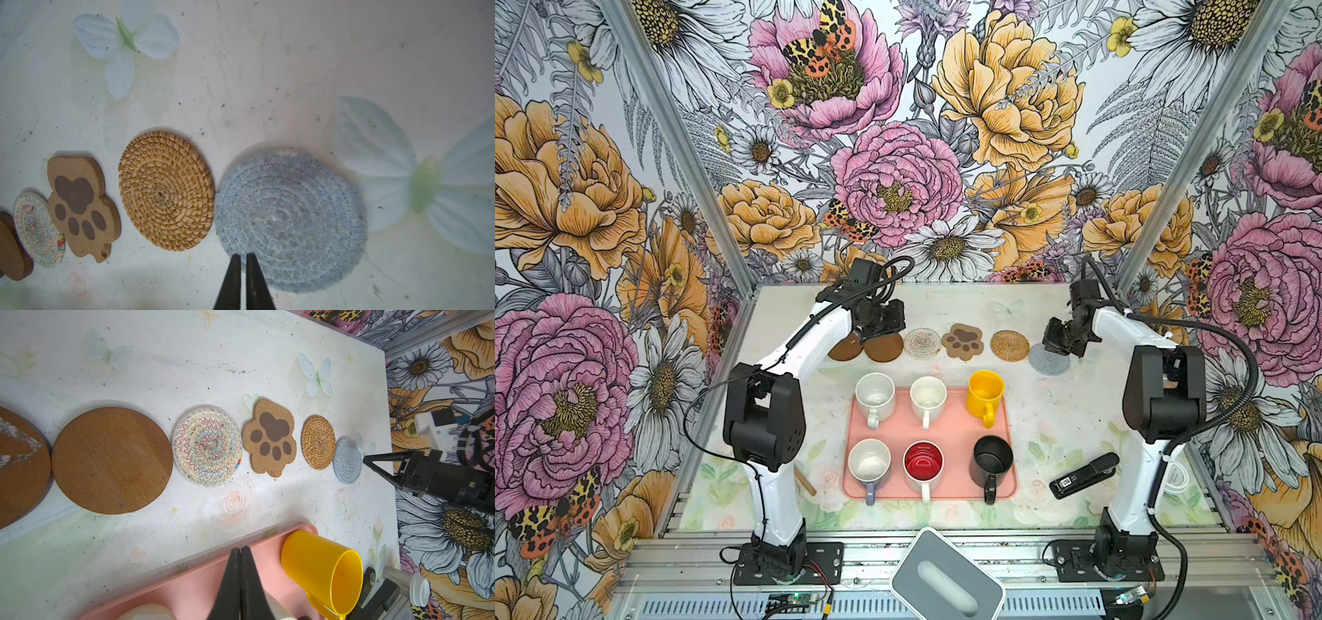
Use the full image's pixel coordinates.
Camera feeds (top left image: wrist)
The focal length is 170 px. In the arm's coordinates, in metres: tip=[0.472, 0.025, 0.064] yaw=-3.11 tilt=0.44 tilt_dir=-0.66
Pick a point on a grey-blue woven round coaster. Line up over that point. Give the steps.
Grey-blue woven round coaster: at (290, 220)
Where the gripper would land: (260, 223)
Offset right in the picture ≈ 0.022 m
Offset up in the picture ≈ 0.004 m
Picture right, in the arm's axes = (cos(yaw), sin(yaw)) = (cos(-3.11), sin(-3.11)) = (-1.000, -0.032)
Picture up, in the arm's axes = (-sin(yaw), cos(yaw)) = (0.032, -1.000)
Move = offset right * picture right + offset up * picture up = 0.022 * (-1.000, -0.032) + 0.004 * (0.032, -1.000) = (-0.022, -0.005) m
New position = tip + move = (0.472, 0.025) + (-0.022, -0.005) = (0.450, 0.020) m
Distance to move = sqrt((-0.022)^2 + (-0.005)^2) = 0.023 m
Lined up already (within 0.02 m)? 0.023 >= 0.02, so no
